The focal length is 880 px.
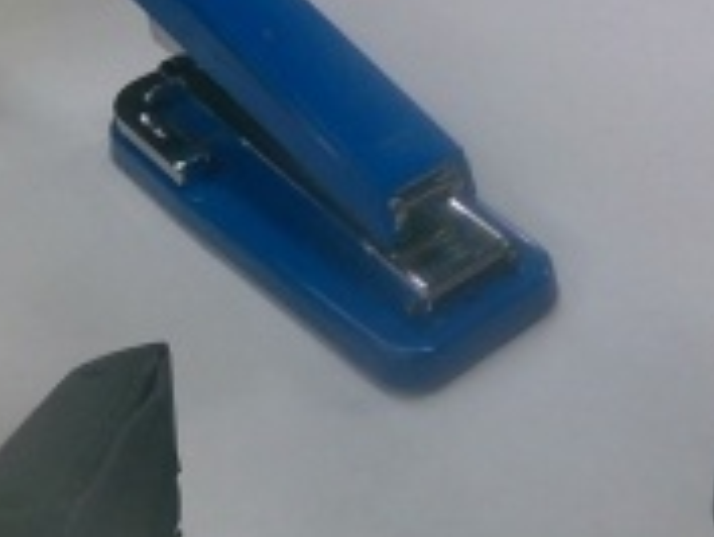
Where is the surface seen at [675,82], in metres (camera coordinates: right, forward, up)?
(0.094, 0.261, 0.054)

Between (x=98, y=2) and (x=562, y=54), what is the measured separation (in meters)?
0.169

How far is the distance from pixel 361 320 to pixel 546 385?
0.135 ft

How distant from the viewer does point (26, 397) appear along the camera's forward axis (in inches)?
7.48

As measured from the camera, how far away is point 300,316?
7.94 inches

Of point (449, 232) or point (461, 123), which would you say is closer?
point (449, 232)

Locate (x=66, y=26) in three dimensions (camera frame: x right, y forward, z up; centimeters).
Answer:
(-10.2, 31.8, 8.4)

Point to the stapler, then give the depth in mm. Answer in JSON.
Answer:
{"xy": [320, 139], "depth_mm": 184}

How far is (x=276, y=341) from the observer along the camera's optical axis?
19.7 centimetres

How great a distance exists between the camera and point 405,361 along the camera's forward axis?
0.586ft

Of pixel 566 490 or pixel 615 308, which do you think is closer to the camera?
pixel 566 490

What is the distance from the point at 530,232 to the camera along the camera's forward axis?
0.716 ft

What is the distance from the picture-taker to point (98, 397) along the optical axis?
0.084m

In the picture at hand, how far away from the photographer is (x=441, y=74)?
275 mm

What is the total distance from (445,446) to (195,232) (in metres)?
0.088

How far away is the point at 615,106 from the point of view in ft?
0.835

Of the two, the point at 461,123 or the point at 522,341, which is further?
the point at 461,123

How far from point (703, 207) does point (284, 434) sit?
12.0 cm
